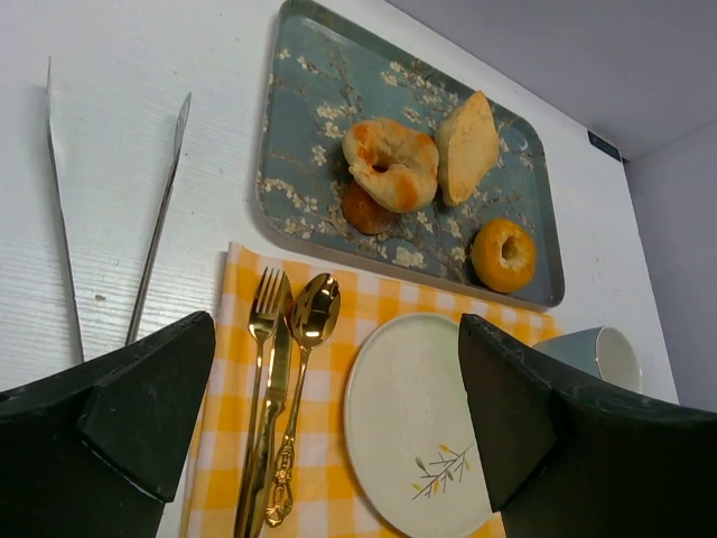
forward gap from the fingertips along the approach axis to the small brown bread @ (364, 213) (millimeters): 250
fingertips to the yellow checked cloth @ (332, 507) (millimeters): 270
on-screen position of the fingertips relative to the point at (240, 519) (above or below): above
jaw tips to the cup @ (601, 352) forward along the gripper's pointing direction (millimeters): 147
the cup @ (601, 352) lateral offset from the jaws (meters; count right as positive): +0.268
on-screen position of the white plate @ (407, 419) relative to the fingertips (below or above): below
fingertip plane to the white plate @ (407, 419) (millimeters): 74
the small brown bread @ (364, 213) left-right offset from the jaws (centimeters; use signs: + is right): +1.8
